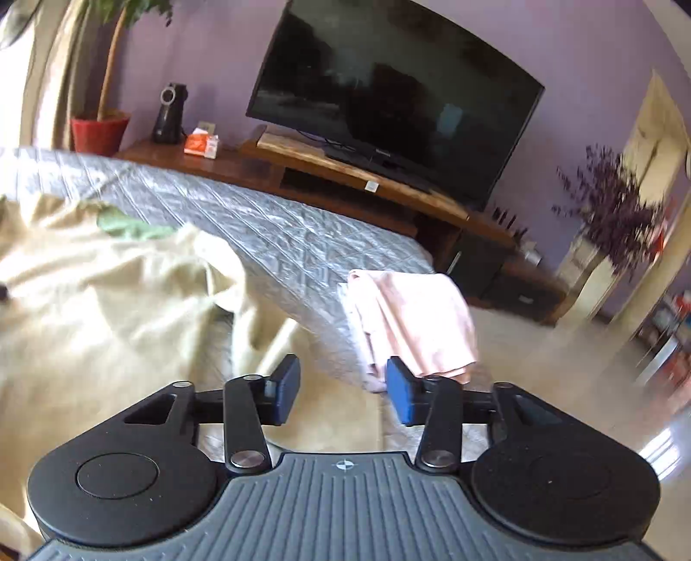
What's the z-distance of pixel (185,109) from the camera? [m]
Depth: 1.169 m.
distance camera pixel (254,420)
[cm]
Roughly 7.3 cm from the viewpoint.
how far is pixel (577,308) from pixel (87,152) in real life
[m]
It comes to 3.381 m.
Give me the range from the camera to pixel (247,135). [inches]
51.0 in or so.
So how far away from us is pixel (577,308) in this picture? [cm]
Looks like 229.0 cm.
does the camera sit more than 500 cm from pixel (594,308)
No
